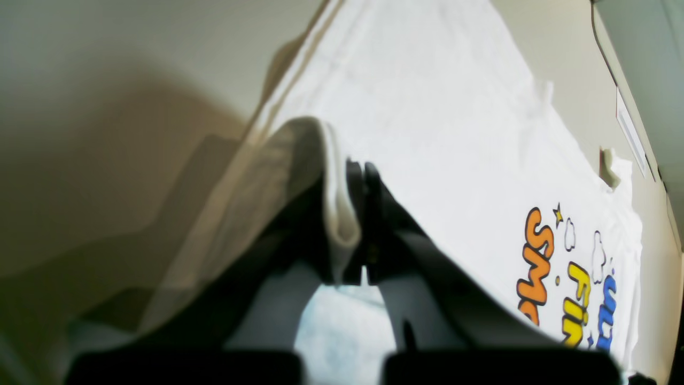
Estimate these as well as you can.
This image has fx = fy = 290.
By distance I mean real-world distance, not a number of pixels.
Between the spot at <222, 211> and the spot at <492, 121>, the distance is 22.0 cm.
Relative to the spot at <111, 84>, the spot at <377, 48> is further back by 7.2 cm.
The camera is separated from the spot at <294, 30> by 14.4 cm.
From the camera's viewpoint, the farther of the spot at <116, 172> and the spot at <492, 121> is the spot at <492, 121>.
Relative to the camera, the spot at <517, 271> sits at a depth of 24.5 cm.
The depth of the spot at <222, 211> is 11.9 cm.
